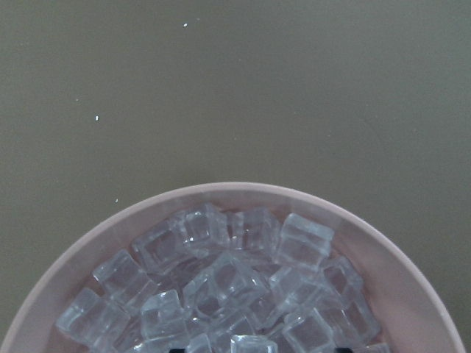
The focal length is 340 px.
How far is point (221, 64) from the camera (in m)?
0.251
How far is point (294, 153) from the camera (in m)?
0.247
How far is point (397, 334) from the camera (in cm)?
17.7
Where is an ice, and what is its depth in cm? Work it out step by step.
Location: (126, 284)
Endpoints: (106, 261), (143, 303)
Apparent size = √((143 − 106)² + (303 − 261)²) = 56 px
Physical size ≈ 3.0 cm
Distance from the camera = focal length × physical size / apparent size = 340 × 3.0 / 56 = 18.2 cm
